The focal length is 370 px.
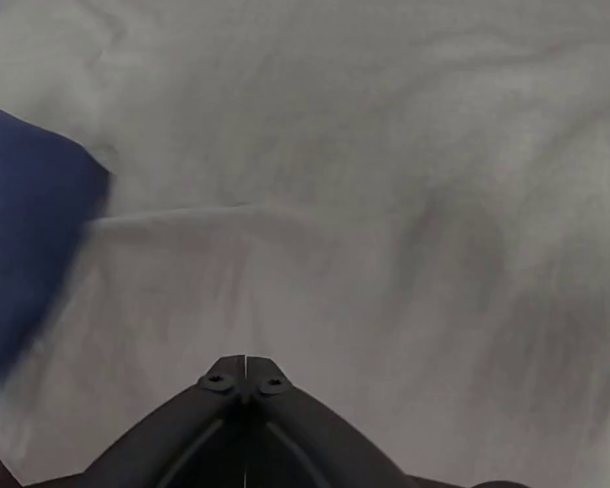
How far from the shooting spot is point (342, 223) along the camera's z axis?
0.629 feet

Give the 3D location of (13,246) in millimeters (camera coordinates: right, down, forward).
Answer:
(-192, 7, 197)

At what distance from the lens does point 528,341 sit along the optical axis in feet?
0.500

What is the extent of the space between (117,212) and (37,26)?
0.463 metres

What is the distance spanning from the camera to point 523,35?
0.213 metres

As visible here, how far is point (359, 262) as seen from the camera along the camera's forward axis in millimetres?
183

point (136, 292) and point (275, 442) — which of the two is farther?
point (136, 292)

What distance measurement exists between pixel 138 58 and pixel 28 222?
18.4 centimetres

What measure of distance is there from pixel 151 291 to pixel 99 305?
0.039 meters

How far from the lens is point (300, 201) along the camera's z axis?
0.201 metres

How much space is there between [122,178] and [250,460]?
0.690ft

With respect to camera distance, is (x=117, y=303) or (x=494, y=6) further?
(x=494, y=6)

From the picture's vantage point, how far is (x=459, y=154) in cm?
19.1

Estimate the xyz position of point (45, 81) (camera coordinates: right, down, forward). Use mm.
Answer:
(-288, -179, 319)

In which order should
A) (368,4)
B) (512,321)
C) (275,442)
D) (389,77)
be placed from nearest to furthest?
(275,442) < (512,321) < (389,77) < (368,4)

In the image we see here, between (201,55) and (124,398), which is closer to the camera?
(124,398)

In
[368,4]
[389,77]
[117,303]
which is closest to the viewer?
[117,303]

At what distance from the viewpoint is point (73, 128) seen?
0.884ft

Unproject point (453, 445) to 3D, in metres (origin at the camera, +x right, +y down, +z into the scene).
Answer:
(0.068, 0.089, 0.145)

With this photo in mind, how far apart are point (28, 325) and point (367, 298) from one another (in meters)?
0.218

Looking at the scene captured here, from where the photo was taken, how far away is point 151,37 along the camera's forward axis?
0.299 m

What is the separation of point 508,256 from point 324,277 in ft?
0.302

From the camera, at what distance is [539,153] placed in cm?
18.1
